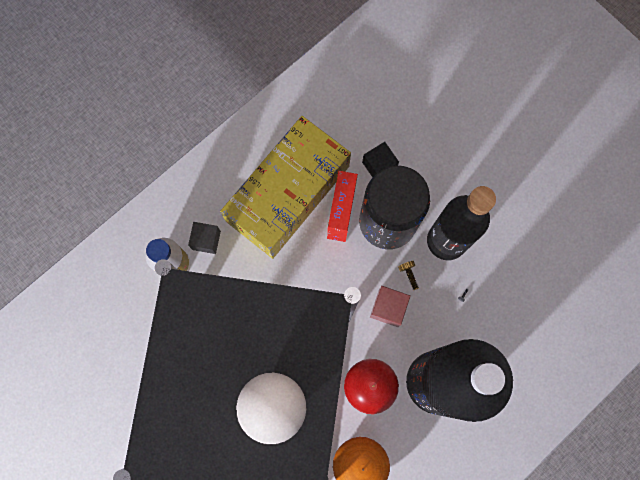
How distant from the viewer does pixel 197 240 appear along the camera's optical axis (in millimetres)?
1002

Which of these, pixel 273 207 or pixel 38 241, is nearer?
pixel 273 207

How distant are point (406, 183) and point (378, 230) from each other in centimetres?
7.6

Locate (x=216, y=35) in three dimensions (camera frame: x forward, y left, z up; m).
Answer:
(1.995, 0.291, 0.574)

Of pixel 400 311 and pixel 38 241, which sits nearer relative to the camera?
pixel 400 311

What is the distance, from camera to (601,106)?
108.2 cm

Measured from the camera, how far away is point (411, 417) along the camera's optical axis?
98.7 centimetres

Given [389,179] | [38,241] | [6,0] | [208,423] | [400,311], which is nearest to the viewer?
[208,423]

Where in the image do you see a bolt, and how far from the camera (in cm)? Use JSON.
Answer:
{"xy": [409, 273], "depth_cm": 101.2}

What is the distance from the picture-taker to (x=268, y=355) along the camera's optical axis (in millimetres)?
762

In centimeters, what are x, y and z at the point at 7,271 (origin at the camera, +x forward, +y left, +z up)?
(185.6, 81.6, -8.2)

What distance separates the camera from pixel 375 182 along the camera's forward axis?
90.2 centimetres

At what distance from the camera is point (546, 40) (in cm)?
110.4

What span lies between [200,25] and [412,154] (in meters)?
1.153

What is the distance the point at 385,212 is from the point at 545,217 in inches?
11.49

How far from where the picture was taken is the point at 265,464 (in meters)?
0.738

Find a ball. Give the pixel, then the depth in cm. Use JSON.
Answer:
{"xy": [271, 408], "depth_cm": 68.2}

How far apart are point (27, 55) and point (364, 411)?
1548 mm

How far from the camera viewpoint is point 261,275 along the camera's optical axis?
1.027 meters
